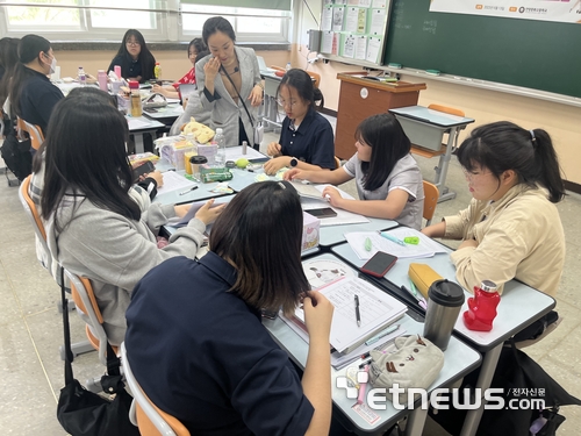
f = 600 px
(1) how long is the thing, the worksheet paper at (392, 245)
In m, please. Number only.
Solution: 0.3
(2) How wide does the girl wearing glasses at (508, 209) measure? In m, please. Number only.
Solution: 0.4
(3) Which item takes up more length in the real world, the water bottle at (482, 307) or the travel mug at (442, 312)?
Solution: travel mug
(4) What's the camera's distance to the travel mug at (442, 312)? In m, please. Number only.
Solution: 1.5
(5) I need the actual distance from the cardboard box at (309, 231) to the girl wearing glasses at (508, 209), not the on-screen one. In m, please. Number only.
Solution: 0.6
